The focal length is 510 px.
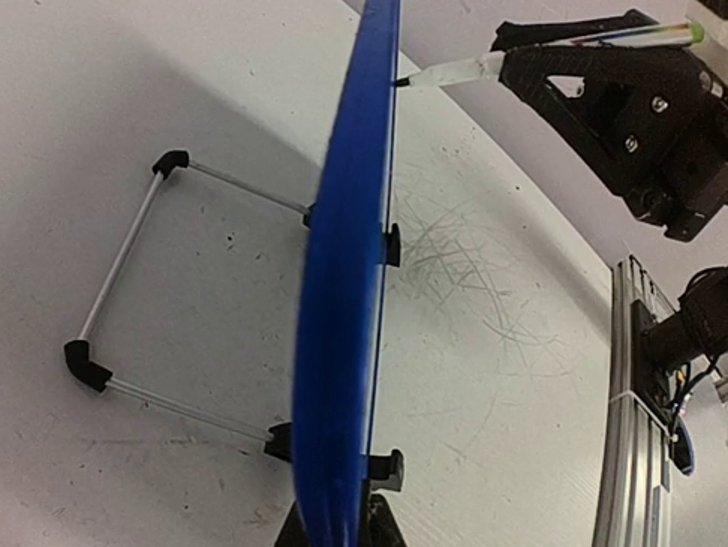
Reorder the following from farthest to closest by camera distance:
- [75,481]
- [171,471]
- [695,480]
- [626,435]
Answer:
[695,480], [626,435], [171,471], [75,481]

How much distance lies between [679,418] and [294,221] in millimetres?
506

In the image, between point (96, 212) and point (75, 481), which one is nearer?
point (75, 481)

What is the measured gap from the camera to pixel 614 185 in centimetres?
19.7

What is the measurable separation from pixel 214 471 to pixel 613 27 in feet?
0.84

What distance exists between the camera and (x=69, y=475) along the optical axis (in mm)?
170

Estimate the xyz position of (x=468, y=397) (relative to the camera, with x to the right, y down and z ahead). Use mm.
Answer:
(72, 86, 343)

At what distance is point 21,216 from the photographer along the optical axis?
21.5cm

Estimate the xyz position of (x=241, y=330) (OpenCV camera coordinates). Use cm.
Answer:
(-6.5, 3.0, 26.4)

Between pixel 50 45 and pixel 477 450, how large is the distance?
1.329 feet

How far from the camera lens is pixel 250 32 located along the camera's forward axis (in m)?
0.46

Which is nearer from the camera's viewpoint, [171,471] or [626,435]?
[171,471]

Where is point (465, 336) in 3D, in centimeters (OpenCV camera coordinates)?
(7.7, 4.8, 38.1)

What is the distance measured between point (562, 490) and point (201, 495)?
0.28 metres

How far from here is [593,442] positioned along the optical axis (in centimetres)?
41.2

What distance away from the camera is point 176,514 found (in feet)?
0.62

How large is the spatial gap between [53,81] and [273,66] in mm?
217

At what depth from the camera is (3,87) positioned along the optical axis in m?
0.24

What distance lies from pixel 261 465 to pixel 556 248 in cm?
48.4

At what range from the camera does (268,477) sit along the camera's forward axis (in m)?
0.23

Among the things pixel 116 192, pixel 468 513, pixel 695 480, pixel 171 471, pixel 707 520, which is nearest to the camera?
pixel 171 471

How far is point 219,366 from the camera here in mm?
243

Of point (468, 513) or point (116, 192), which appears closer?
point (116, 192)
